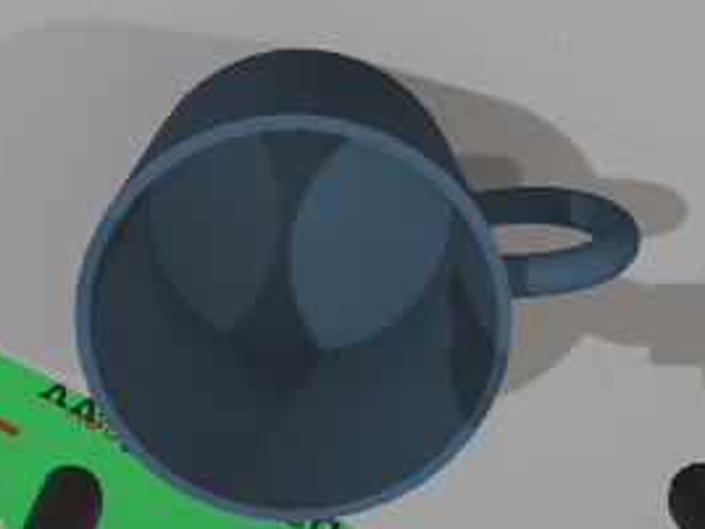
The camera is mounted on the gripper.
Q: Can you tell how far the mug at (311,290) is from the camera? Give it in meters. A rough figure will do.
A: ~0.33 m
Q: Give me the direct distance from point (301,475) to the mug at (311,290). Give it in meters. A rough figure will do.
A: ~0.08 m
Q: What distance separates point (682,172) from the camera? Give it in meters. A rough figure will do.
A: ~0.32 m
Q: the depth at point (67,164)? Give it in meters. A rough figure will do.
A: ~0.32 m
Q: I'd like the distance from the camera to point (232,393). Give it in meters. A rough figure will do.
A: ~0.30 m
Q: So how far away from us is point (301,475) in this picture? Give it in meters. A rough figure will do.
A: ~0.26 m
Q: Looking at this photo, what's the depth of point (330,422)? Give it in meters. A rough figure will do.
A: ~0.29 m
